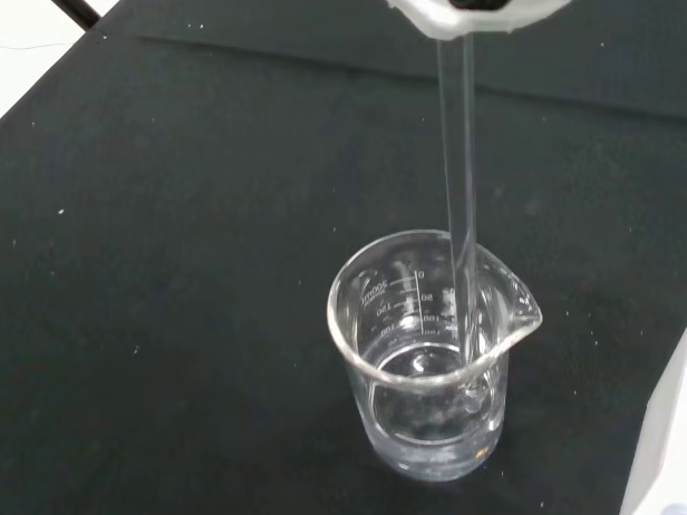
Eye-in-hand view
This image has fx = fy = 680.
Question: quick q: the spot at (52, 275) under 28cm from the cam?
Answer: no

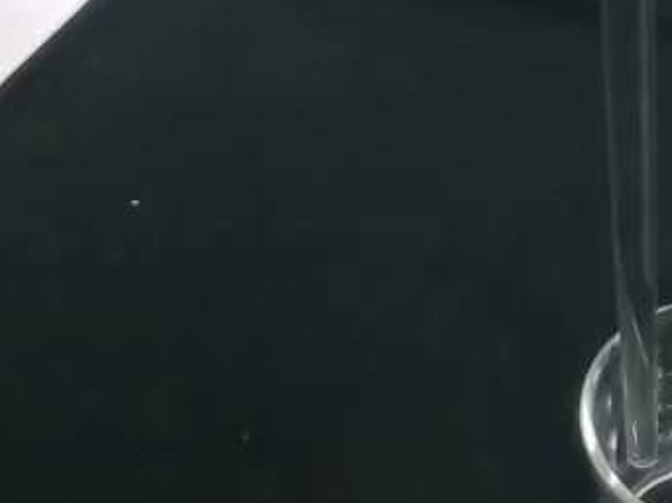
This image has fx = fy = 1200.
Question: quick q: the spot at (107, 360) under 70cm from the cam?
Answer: yes

